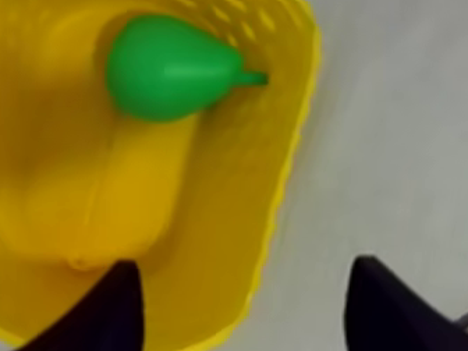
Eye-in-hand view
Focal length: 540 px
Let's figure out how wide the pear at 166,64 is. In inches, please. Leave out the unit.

2.9

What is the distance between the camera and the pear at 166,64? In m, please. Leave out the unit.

0.295

